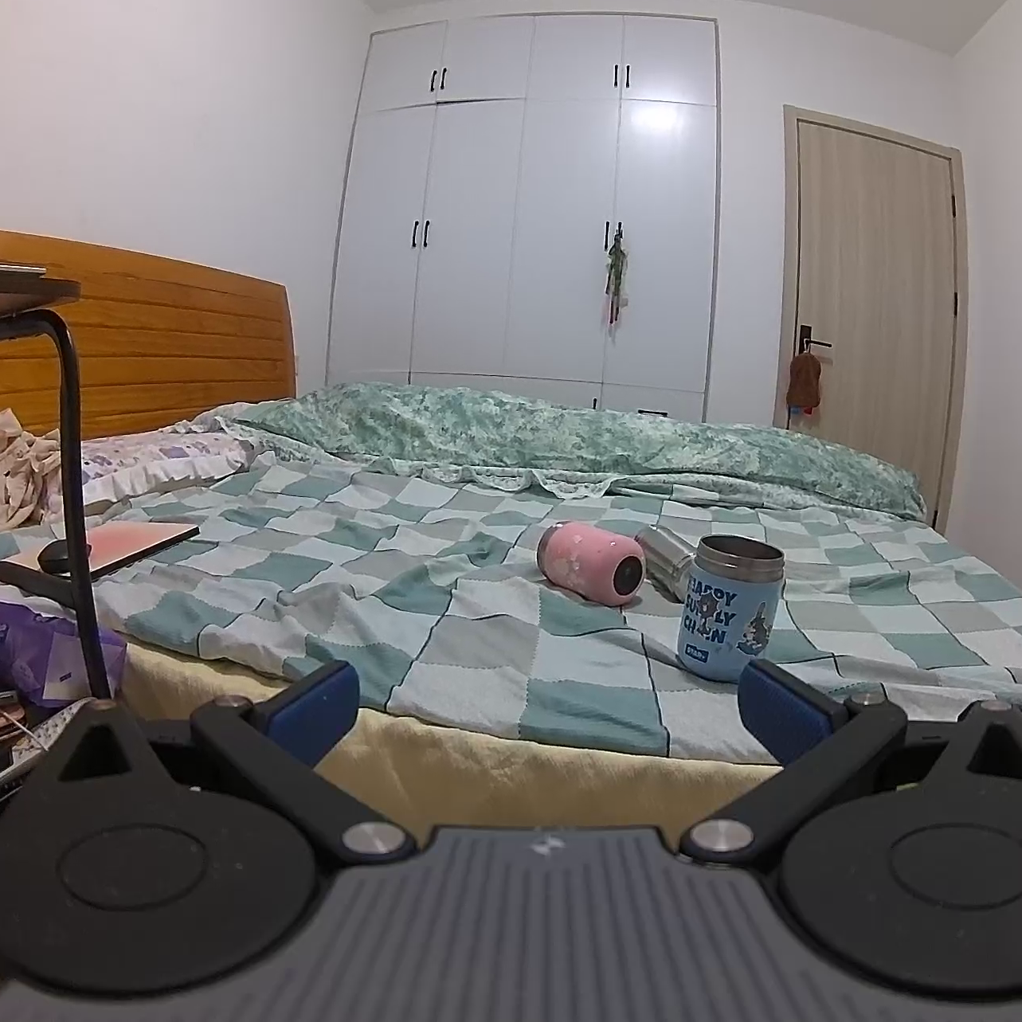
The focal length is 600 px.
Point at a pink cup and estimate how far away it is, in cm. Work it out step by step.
Pixel: (592, 562)
Edges: (537, 545), (643, 580)
Span in the image = √((643 - 537)² + (580 - 545)²) = 112 px
True span ≈ 13.1 cm
Depth = focal length × true span / span in the image = 600 × 13.1 / 112 = 70.2 cm
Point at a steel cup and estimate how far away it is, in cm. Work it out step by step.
Pixel: (665, 554)
Edges: (650, 578), (682, 539)
Span in the image = √((682 - 650)² + (578 - 539)²) = 50 px
True span ≈ 6.6 cm
Depth = focal length × true span / span in the image = 600 × 6.6 / 50 = 79.2 cm
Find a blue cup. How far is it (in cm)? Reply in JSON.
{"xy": [729, 608], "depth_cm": 47.0}
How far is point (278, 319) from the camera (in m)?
2.065
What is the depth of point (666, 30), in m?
2.045
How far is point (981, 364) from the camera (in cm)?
206.6
